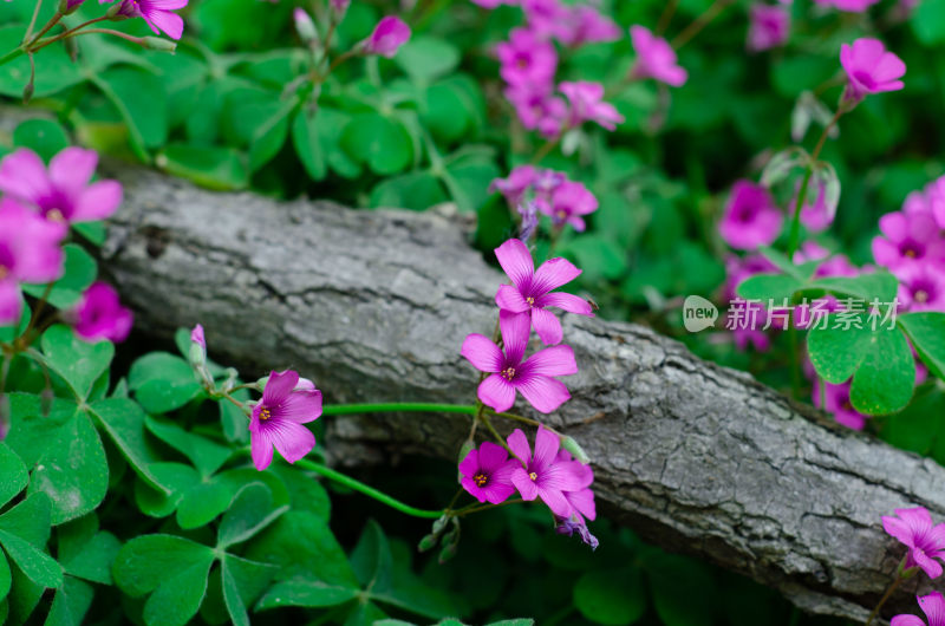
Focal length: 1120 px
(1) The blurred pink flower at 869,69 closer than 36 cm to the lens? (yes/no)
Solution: Yes.
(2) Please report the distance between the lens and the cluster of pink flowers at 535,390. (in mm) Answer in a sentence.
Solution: From where the picture was taken, the cluster of pink flowers at 535,390 is about 225 mm away.
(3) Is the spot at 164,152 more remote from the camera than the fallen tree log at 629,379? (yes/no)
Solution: Yes.
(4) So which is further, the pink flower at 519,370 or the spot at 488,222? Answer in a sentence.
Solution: Of the pink flower at 519,370 and the spot at 488,222, the one sitting further away is the spot at 488,222.
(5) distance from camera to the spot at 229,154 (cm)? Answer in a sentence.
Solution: From the lens, the spot at 229,154 is about 31.2 cm away.
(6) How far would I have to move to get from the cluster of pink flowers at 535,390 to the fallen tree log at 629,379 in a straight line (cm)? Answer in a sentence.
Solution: Measured in 3D, the distance from the cluster of pink flowers at 535,390 to the fallen tree log at 629,379 is 3.7 cm.
